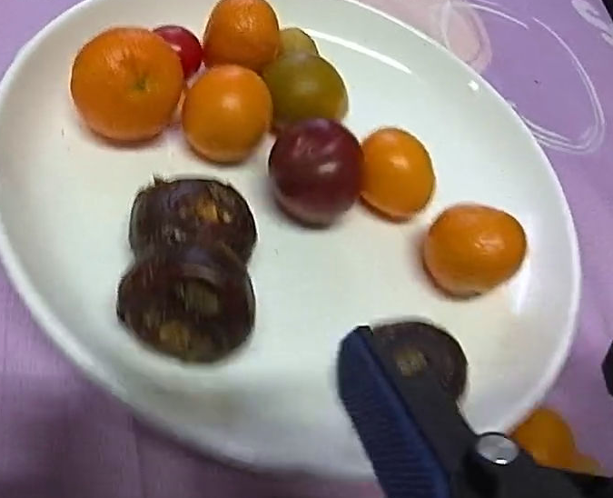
- What's the as-the-crow-flies distance from point x=18, y=402 to point x=550, y=19?
(a) 78 mm (b) 142 mm (c) 471 mm (d) 258 mm
- c
- Tell me the distance from the viewpoint to point x=354, y=10.
(a) 524 mm (b) 294 mm (c) 933 mm
- b
- Verify: point x=550, y=19 has smaller depth from the camera than point x=18, y=402.
(a) No (b) Yes
- a
